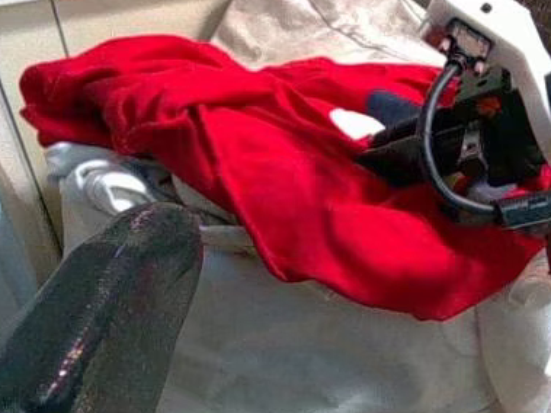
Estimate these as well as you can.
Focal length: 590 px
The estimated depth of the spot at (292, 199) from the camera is 279 millimeters.
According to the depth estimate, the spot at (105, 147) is 337 millimeters from the camera.
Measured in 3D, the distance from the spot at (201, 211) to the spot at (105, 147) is 75 millimeters.
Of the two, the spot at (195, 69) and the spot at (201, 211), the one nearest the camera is the spot at (201, 211).
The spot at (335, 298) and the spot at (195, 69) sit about 162 millimeters from each other.
